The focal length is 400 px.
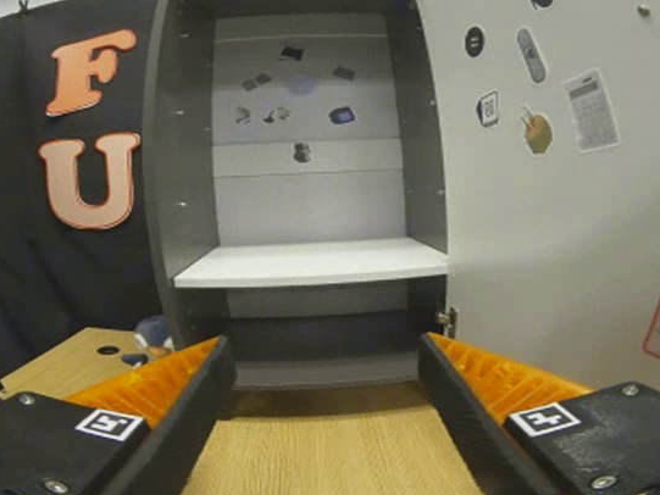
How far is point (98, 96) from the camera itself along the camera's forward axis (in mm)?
439

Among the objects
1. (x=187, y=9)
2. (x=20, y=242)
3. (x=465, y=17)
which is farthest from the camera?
(x=20, y=242)

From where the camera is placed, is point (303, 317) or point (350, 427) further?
point (303, 317)

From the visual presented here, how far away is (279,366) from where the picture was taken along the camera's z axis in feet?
0.882

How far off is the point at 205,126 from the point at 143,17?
0.350 meters

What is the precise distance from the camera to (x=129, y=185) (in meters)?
0.472

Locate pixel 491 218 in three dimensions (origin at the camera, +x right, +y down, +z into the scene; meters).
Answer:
(0.072, -0.013, 0.163)

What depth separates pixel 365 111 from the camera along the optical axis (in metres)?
0.328

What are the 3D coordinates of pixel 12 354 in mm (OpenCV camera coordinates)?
(-491, 216, 441)

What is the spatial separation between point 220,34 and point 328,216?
0.734 ft

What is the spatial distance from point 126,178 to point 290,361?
371 mm

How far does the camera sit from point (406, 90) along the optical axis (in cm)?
29.2

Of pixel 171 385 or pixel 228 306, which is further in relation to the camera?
pixel 228 306

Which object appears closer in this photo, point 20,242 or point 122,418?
point 122,418

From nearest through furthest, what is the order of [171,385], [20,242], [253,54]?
1. [171,385]
2. [253,54]
3. [20,242]

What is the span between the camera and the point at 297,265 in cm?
24.6

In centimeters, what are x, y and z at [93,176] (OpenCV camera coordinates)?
(-33.0, -10.2, 46.0)

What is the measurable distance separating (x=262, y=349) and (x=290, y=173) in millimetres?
169

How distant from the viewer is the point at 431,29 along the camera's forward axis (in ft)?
0.623

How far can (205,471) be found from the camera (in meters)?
0.198

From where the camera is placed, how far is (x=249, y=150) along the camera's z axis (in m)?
0.322

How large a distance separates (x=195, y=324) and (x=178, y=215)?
3.33 inches

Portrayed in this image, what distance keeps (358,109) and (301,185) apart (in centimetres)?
9.5
